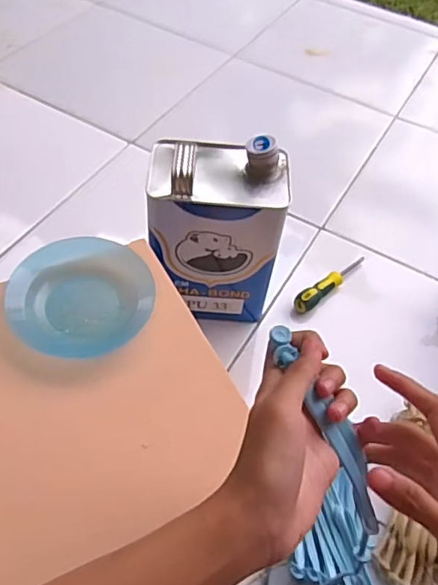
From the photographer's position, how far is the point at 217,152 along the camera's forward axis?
0.655 m

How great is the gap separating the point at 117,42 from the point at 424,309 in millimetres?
837

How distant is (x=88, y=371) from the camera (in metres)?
0.464

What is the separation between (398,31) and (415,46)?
55mm

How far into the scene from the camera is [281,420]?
0.281m

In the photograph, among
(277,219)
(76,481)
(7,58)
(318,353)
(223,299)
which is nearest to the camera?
(318,353)

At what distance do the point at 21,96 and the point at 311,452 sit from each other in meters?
1.046

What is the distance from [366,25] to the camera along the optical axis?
4.436 feet

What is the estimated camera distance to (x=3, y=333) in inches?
18.27

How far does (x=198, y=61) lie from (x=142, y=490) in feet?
3.369

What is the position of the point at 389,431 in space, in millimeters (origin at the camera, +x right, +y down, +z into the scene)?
(103, 84, 336)

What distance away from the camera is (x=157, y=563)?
25.5 cm

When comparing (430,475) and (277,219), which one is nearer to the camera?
(430,475)

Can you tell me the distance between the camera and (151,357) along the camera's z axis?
0.471 metres

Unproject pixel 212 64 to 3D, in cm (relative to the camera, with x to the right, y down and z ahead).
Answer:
(-1.5, -50.7, 119.4)

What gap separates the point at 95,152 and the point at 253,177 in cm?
69.5

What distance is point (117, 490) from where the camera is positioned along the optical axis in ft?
1.366

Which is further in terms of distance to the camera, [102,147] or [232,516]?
[102,147]

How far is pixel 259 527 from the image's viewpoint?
268 millimetres

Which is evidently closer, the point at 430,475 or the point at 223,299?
the point at 430,475

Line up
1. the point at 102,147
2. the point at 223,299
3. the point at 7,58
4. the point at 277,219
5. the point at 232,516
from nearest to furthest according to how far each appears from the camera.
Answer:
1. the point at 232,516
2. the point at 277,219
3. the point at 223,299
4. the point at 7,58
5. the point at 102,147

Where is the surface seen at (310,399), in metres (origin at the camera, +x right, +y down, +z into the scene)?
(0.054, 0.063, 0.326)
